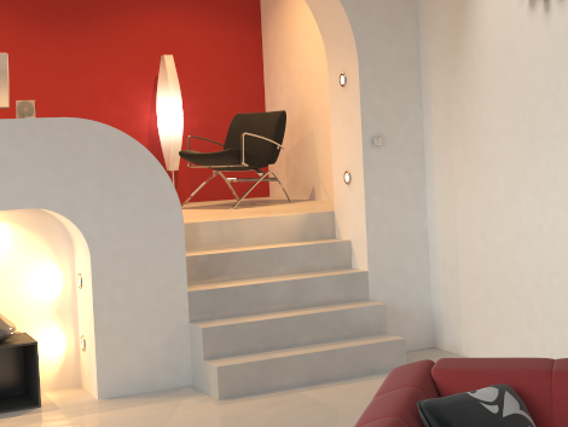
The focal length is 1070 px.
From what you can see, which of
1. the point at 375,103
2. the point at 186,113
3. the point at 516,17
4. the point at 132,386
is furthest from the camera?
the point at 186,113

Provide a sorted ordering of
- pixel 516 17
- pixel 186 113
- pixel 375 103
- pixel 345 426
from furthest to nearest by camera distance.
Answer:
pixel 186 113
pixel 375 103
pixel 516 17
pixel 345 426

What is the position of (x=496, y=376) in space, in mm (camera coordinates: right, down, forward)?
(712, 549, 3580)

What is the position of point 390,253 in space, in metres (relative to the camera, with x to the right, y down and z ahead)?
(0.76, 0.28, 7.56)

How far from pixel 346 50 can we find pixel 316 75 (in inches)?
67.8

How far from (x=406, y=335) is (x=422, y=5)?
92.6 inches

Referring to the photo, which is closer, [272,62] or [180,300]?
[180,300]

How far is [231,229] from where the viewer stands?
7.62 meters

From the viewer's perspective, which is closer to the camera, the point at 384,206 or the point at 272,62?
the point at 384,206

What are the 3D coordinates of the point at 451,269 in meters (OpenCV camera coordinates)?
(1.16, 0.39, 7.42)

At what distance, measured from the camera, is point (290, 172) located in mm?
9915

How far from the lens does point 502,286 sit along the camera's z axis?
22.5ft

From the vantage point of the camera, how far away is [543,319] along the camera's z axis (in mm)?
6461

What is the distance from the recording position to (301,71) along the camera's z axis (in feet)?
31.2

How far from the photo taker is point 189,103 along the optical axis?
10.1 m

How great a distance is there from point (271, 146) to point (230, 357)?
276 centimetres

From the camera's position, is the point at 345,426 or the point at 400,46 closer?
the point at 345,426

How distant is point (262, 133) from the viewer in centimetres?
928

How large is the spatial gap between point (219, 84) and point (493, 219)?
159 inches

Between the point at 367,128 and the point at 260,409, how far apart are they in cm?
220

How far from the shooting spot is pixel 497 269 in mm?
6884

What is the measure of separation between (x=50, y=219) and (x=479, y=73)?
2.93 m

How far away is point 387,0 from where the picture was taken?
7.46m
